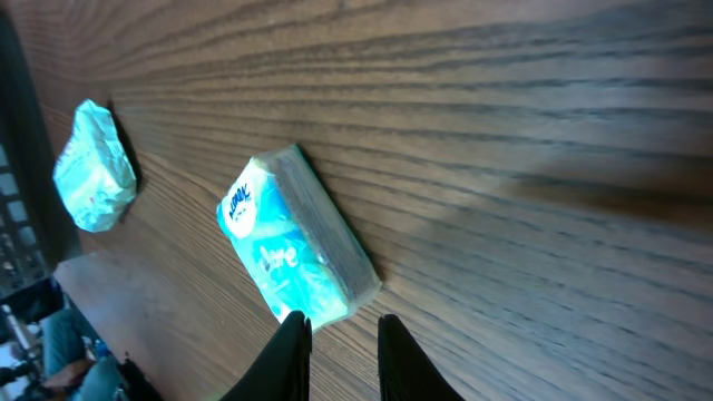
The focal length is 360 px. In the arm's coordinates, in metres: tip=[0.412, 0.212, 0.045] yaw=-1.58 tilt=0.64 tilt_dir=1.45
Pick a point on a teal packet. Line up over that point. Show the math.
Teal packet: at (298, 248)
Spot straight below the gripper: (438, 253)
Gap right in the image ≈ -0.045 m
Gap up in the image ≈ -0.001 m
Image right, in the arm's axes = (cos(yaw), sin(yaw)) = (cos(-1.58), sin(-1.58)) = (-0.009, -1.000)
Image up, in the arm's axes = (-sin(yaw), cos(yaw)) = (1.000, -0.009)
Move = gap right * image right + gap up * image up = -0.045 * (-0.009, -1.000) + (-0.001) * (1.000, -0.009) = (-0.001, 0.045) m
Target = tip + move = (0.412, 0.212) + (-0.001, 0.045) = (0.411, 0.257) m
Length of the move = sqrt((-0.001)^2 + 0.045^2) = 0.045 m
Lined up to begin with (within 0.02 m)? 0.045 >= 0.02, so no
